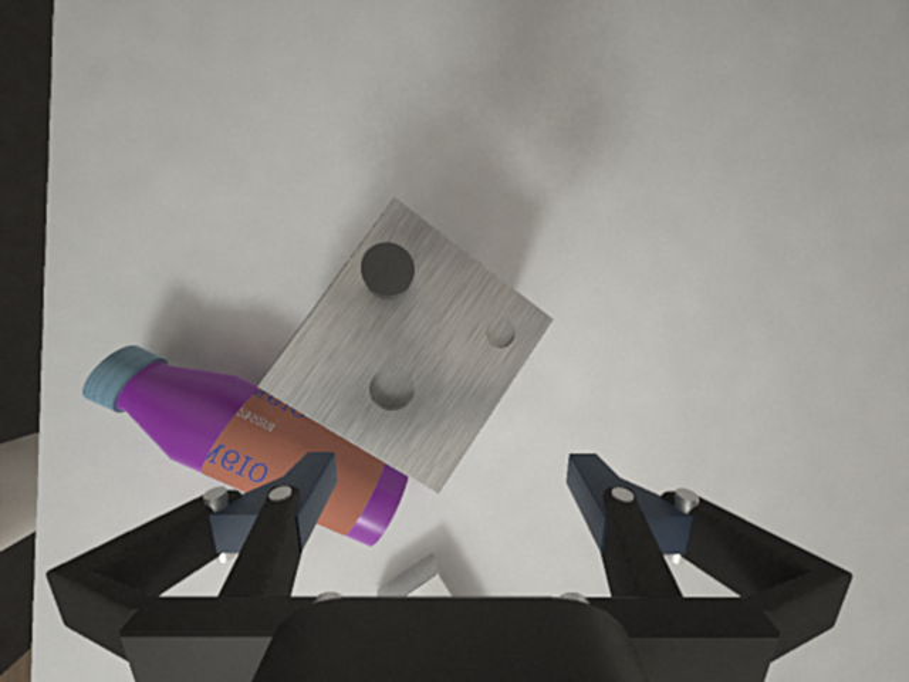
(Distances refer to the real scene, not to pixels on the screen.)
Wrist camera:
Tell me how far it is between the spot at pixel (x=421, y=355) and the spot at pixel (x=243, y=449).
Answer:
~9.2 cm
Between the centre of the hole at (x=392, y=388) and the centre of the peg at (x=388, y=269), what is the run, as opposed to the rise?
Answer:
~4.7 cm
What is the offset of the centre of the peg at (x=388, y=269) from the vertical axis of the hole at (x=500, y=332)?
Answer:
~5.5 cm
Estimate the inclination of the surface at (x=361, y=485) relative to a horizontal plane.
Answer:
~27°
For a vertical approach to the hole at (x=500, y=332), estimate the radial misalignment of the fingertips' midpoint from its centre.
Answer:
~5.1 cm
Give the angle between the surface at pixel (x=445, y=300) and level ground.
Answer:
~0°
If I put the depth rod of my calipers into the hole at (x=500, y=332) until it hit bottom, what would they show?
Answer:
~0.4 cm
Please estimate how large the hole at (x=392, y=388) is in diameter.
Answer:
~1.9 cm
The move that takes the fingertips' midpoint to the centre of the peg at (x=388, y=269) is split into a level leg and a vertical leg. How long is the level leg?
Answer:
~6.6 cm
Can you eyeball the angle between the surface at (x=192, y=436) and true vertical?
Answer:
~88°
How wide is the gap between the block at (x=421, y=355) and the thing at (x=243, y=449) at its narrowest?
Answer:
~0.9 cm
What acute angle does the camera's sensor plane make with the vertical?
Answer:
~78°
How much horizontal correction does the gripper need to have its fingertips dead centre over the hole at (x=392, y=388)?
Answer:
~2.3 cm
